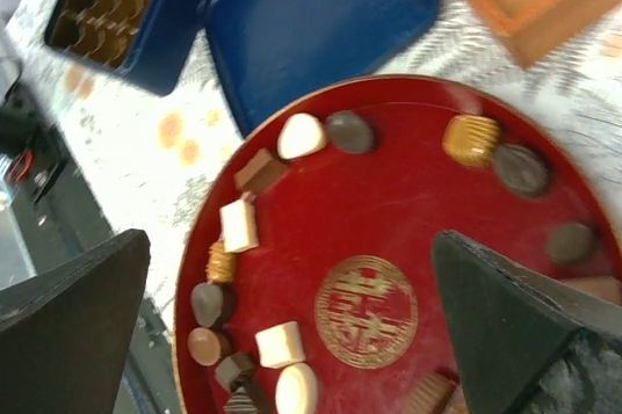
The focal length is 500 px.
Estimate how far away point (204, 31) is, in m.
0.47
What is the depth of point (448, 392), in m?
0.27
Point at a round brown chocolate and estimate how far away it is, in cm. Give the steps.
Pixel: (521, 172)
Endpoints: (497, 147), (543, 193)
Apparent size = sqrt((543 - 497)**2 + (193 - 147)**2) = 65 px
True size ~ 3.4 cm
Distance = focal length * true size / apparent size = 500 * 3.4 / 65 = 26.2 cm
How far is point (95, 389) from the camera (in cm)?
11.1
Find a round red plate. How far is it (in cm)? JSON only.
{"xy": [354, 212], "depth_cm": 34.1}
